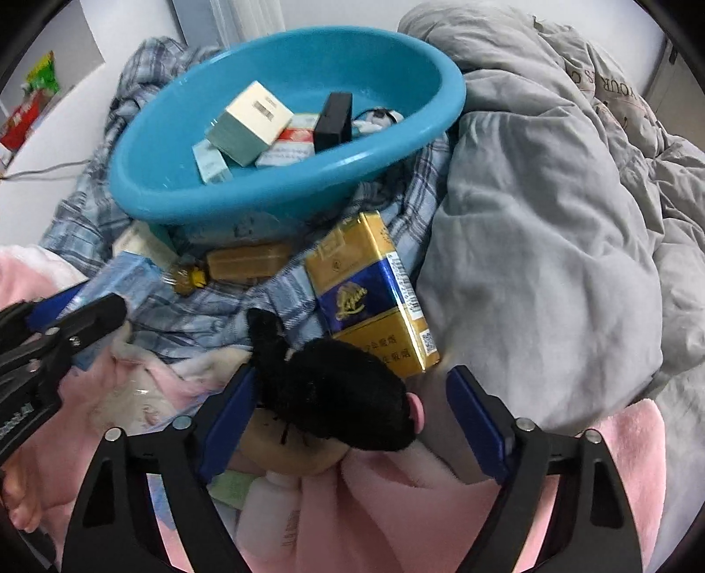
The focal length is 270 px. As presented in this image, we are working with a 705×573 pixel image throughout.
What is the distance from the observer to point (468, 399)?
83 mm

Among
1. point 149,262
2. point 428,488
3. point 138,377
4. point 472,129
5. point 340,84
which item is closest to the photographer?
point 428,488

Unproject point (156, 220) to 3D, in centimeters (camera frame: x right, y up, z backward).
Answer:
(-11.7, 4.4, -12.7)

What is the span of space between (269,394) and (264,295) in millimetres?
84

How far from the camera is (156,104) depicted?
0.20m

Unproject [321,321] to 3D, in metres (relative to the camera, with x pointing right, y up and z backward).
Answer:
(-0.019, -0.017, -0.171)

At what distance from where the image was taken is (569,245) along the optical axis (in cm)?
9.8

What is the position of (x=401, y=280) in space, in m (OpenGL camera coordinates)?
(0.025, 0.007, -0.131)

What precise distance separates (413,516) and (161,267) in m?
0.26

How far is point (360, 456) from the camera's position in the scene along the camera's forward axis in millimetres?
127

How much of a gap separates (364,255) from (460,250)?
0.06 m

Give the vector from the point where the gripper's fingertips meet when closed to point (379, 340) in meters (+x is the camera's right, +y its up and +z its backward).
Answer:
(0.013, 0.013, -0.004)

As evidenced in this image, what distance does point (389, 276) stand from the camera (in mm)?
130

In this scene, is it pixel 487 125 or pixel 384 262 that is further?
pixel 487 125

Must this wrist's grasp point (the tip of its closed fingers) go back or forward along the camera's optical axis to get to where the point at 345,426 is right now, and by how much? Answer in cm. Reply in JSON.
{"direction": "back", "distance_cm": 3.0}

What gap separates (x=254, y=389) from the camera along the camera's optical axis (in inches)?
3.92

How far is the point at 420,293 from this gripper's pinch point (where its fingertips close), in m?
0.07

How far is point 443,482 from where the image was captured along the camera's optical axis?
0.10m

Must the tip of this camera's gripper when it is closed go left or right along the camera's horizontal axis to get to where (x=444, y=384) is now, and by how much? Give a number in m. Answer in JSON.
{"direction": "right", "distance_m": 0.044}

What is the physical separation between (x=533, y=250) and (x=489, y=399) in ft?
0.25

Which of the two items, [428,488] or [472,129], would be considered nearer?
[428,488]

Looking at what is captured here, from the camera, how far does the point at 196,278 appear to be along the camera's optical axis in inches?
8.10

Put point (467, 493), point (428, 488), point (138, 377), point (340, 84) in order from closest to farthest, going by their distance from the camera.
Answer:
point (467, 493) < point (428, 488) < point (138, 377) < point (340, 84)

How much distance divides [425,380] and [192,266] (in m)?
0.21

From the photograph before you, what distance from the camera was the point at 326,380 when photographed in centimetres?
10.0

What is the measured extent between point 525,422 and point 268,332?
0.351ft

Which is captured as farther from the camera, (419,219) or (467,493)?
(419,219)
